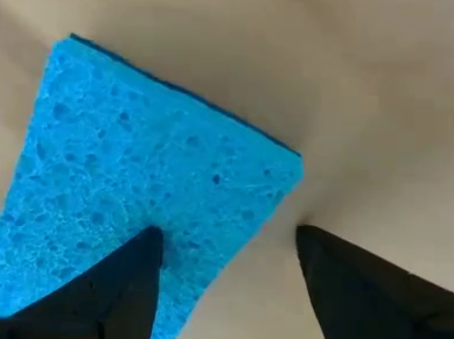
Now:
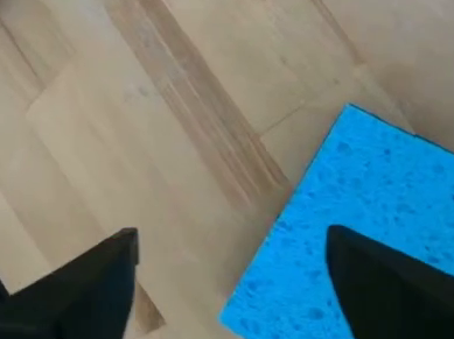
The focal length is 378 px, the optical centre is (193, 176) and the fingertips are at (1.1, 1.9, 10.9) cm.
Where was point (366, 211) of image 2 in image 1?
[114, 194]
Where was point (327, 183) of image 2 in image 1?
[53, 162]
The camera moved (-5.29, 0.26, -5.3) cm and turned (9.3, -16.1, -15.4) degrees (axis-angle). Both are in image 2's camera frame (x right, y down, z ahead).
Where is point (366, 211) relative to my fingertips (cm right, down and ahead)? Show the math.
In image 1: (114, 194)
Lens distortion: small
Corrected for the turn = (114, 194) rotated by (-9.3, 16.1, 15.4) degrees = (210, 248)
Disparity in x = 210 − 366 = -156 px
Pixels from centre = 210 − 193 = 17 px
Depth = (focal length × move right − pixels from centre × move ahead) ÷ disparity = (378 × (-5.29) − 17 × (-5.3)) ÷ (-156) = (-1999.62 − (-90.1)) ÷ (-156) = -1909.52 ÷ (-156) = 12.2 cm
Right of the camera = (x − centre x) × depth ÷ focal length = (366 − 193) × 12.2 ÷ 378 = 5.6 cm
Down from the camera = (y − centre y) × depth ÷ focal length = (211 − 176) × 12.2 ÷ 378 = 1.1 cm
Offset = (right, down, depth) − fingertips = (5.6, 1.1, 12.2) − (1.1, 1.9, 10.9) = (4.5, -0.8, 1.3) cm
Between the fingers? maybe
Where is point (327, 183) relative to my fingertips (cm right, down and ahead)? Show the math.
In image 1: (53, 162)
Lens distortion: small
Corrected for the turn = (53, 162) rotated by (-9.3, 16.1, 15.4) degrees = (164, 201)
Disparity in x = 164 − 327 = -163 px
Pixels from centre = 164 − 193 = -29 px
Depth = (focal length × move right − pixels from centre × move ahead) ÷ disparity = (378 × (-5.29) − (-29) × (-5.3)) ÷ (-163) = (-1999.62 − 153.7) ÷ (-163) = -2153.32 ÷ (-163) = 13.2 cm
Right of the camera = (x − centre x) × depth ÷ focal length = (327 − 193) × 13.2 ÷ 378 = 4.7 cm
Down from the camera = (y − centre y) × depth ÷ focal length = (183 − 176) × 13.2 ÷ 378 = 0.2 cm
Offset = (right, down, depth) − fingertips = (4.7, 0.2, 13.2) − (1.1, 1.9, 10.9) = (3.6, -1.7, 2.3) cm
Between the fingers? no
